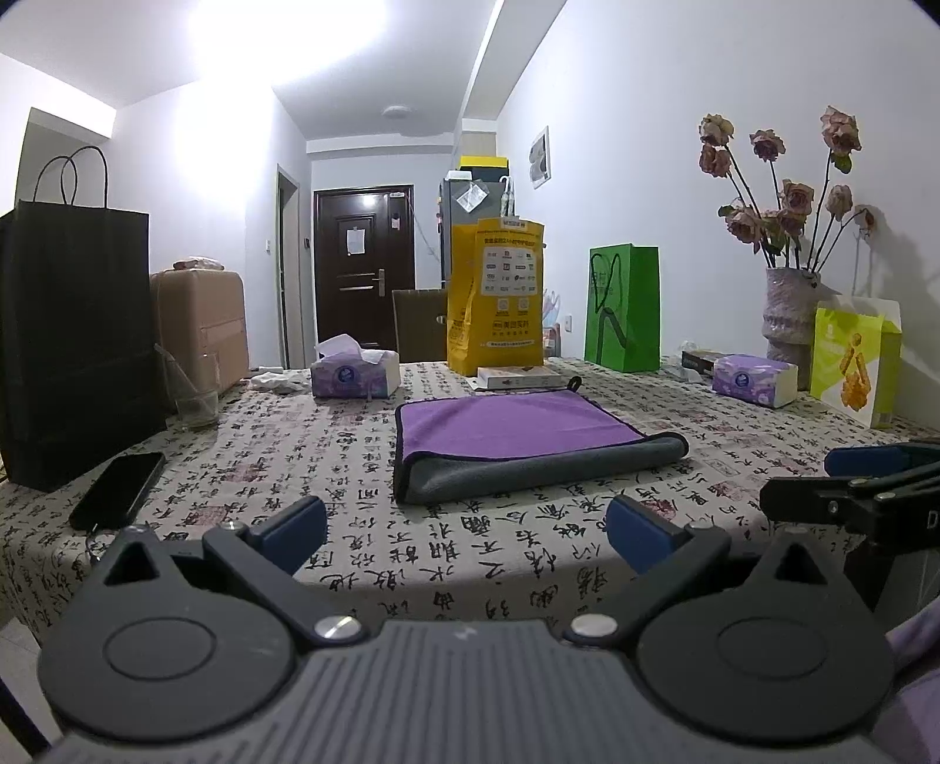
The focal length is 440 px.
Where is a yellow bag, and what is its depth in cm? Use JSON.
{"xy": [494, 292], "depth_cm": 82.6}
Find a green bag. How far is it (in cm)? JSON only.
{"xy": [621, 338], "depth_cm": 89.1}
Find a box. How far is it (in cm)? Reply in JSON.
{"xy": [749, 378], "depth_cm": 62.3}
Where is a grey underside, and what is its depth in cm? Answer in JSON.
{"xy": [435, 478], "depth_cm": 37.4}
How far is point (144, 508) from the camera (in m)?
0.321
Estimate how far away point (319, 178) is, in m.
4.566
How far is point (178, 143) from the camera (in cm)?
240.0
